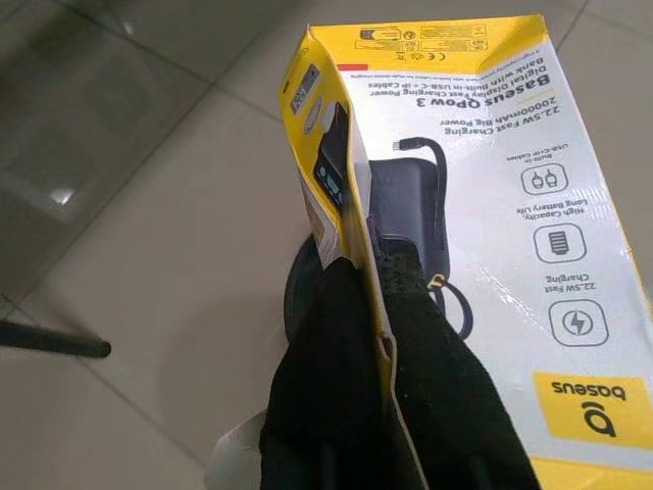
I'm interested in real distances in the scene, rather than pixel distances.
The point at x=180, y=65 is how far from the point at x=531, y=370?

93.0 centimetres

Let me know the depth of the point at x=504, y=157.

13.5 centimetres

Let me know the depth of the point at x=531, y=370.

10.2 centimetres

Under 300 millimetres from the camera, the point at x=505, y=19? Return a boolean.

true

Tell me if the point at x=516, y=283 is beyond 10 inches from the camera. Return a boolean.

false

